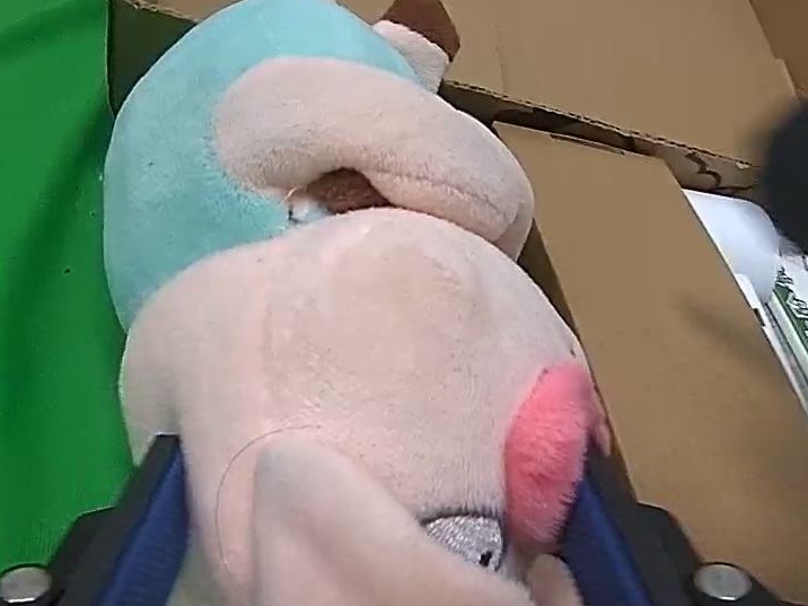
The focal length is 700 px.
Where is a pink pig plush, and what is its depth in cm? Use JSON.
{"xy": [381, 409], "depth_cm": 10.7}
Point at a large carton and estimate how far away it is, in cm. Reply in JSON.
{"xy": [639, 11], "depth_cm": 39.5}
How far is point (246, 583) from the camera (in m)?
0.10
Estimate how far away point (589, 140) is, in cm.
28.1
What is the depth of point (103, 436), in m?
0.21
